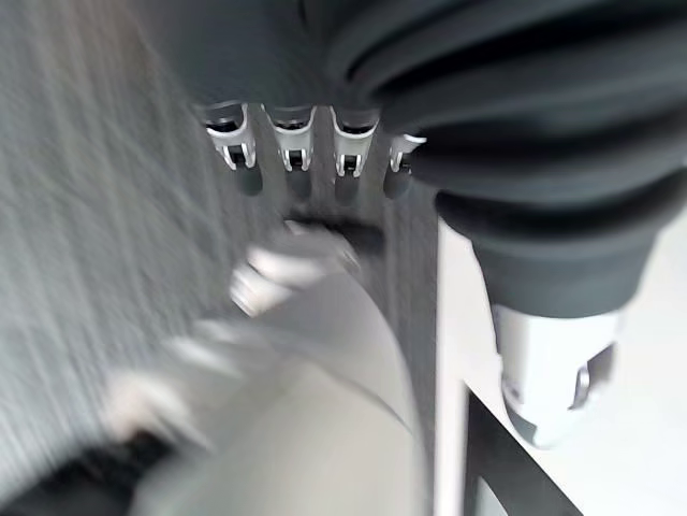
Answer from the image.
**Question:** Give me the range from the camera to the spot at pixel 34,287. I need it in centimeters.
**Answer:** 59.6

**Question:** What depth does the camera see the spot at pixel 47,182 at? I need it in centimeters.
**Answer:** 55.3

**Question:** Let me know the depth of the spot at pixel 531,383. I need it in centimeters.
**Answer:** 11.2

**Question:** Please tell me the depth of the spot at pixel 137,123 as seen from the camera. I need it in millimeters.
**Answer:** 539

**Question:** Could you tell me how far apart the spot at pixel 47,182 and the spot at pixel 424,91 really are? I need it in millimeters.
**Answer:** 733

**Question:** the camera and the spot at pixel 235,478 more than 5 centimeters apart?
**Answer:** yes

